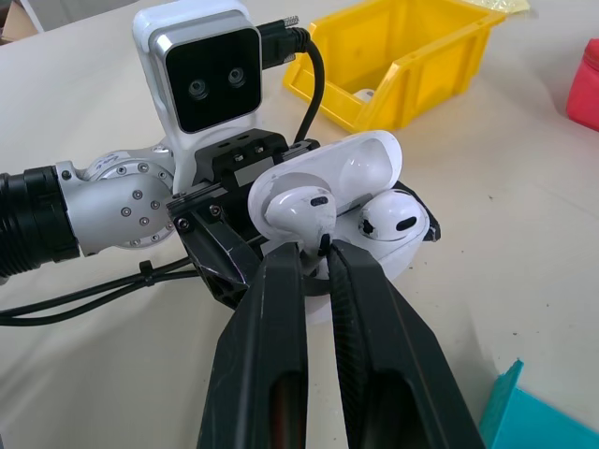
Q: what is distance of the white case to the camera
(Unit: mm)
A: 127
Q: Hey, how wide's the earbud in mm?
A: 20
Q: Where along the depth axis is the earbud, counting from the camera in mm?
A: 109
